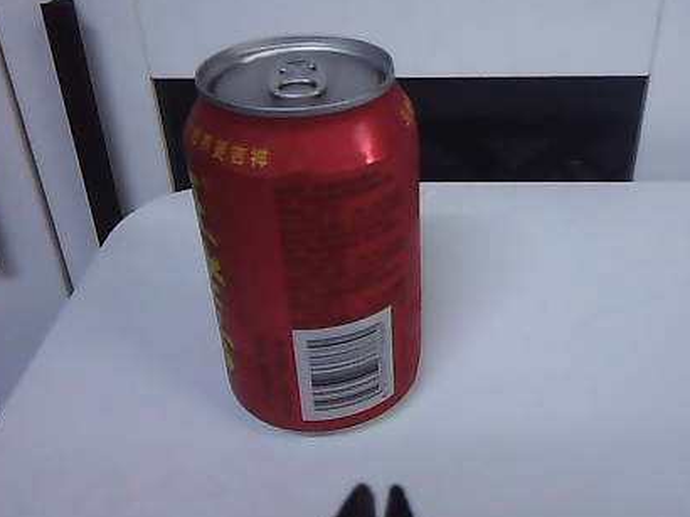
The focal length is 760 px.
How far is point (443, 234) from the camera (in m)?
0.36
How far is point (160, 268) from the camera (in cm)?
32.7
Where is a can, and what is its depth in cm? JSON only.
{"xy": [305, 236], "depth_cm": 20.4}
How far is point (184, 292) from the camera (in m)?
0.31
